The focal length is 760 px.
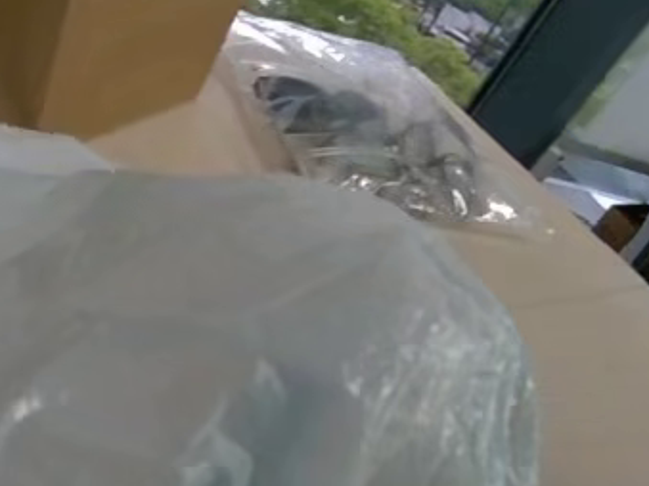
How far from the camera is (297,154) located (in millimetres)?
549

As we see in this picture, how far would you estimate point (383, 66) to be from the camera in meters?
0.729

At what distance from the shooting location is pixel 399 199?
1.885ft

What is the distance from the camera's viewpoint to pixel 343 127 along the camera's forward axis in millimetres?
589

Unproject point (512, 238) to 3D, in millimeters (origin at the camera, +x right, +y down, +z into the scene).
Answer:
(161, -3, 680)

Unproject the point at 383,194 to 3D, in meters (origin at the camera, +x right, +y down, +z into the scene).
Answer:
(0.042, -0.035, 0.566)

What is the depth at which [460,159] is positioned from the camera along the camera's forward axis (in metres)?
0.656

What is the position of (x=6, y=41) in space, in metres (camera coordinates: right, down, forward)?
(-0.169, -0.108, 0.396)

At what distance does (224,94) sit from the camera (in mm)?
622

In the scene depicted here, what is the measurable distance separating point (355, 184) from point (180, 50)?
0.495 ft

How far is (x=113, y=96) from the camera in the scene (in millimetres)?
455

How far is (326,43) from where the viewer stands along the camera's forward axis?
0.704 meters

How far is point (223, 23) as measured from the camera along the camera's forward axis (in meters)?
0.538

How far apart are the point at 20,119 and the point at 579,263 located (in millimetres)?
507
